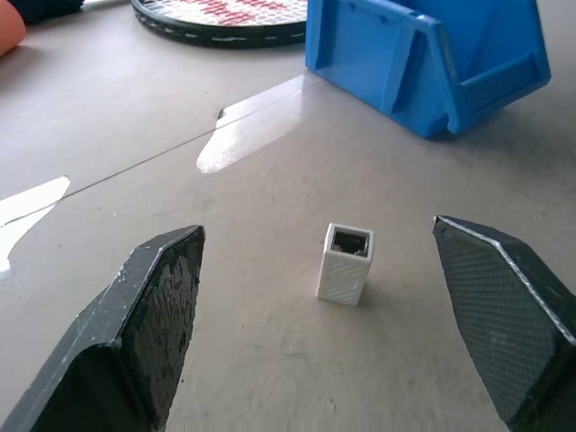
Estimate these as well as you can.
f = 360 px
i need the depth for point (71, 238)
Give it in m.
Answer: about 0.161 meters
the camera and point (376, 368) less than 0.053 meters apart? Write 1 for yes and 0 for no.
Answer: 0
